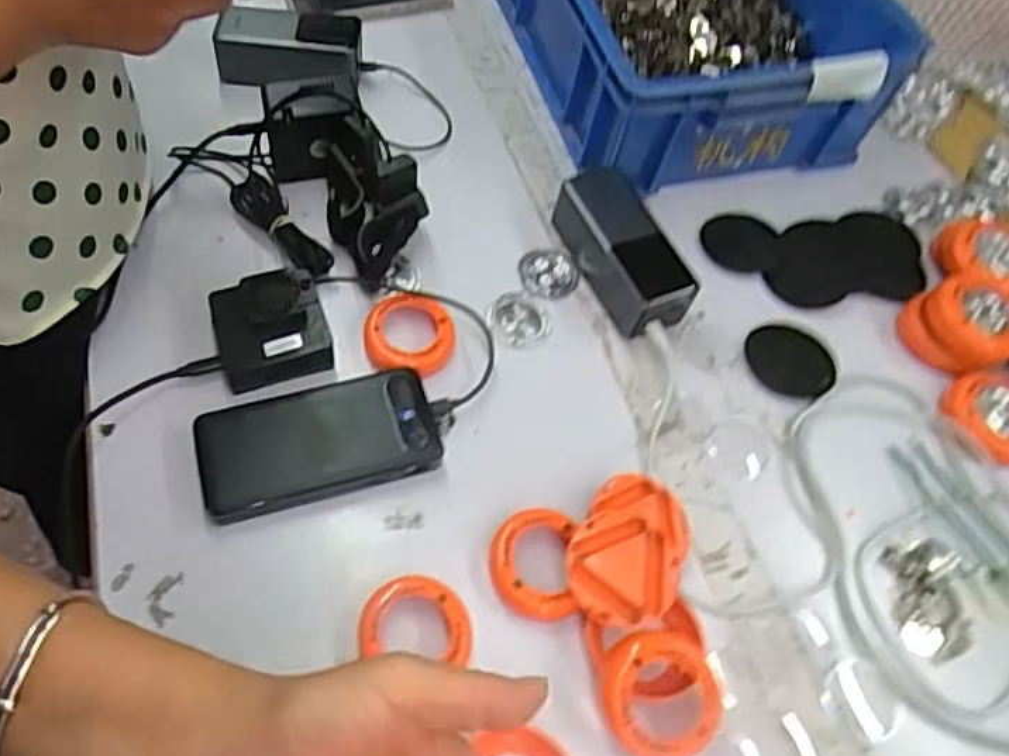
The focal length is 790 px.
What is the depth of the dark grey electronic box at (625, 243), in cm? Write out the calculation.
Edge pixels: (573, 176), (671, 327)
Physical size ≈ 14.2 cm
Size in the image = √((671 - 573)² + (327 - 176)²) = 180 px
Depth = focal length · physical size / size in the image = 790 · 14.2 / 180 = 62.3 cm
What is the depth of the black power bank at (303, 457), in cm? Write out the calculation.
Edge pixels: (198, 474), (437, 416)
Physical size ≈ 16.5 cm
Size in the image = √((437 - 198)² + (474 - 416)²) = 246 px
Depth = focal length · physical size / size in the image = 790 · 16.5 / 246 = 53.0 cm
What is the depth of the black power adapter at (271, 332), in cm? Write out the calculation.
Edge pixels: (215, 344), (324, 314)
Physical size ≈ 8.0 cm
Size in the image = √((324 - 215)² + (344 - 314)²) = 113 px
Depth = focal length · physical size / size in the image = 790 · 8.0 / 113 = 55.9 cm
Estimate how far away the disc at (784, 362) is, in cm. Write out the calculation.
Edge pixels: (746, 363), (835, 364)
Physical size ≈ 6.7 cm
Size in the image = √((835 - 746)² + (364 - 363)²) = 89 px
Depth = focal length · physical size / size in the image = 790 · 6.7 / 89 = 59.5 cm
